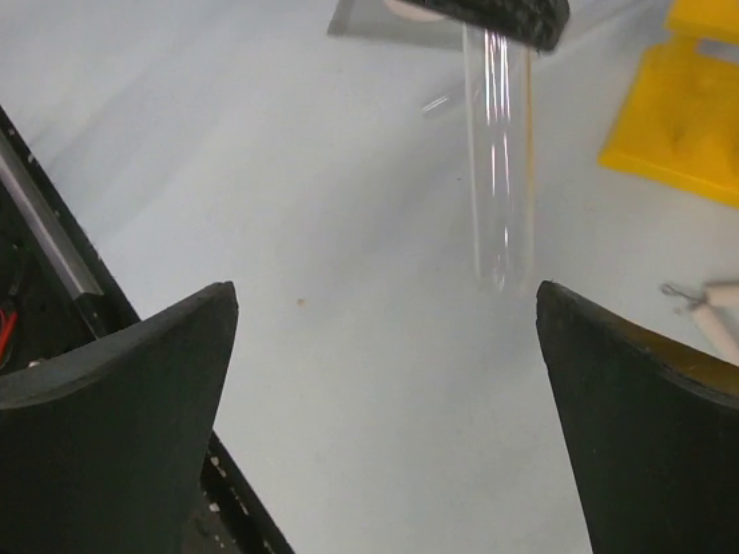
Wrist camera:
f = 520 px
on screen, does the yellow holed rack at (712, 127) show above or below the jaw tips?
above

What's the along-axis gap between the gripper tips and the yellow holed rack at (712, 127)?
14.2 cm

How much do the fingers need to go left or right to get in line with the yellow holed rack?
17.7 cm right

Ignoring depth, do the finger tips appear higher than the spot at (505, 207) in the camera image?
no

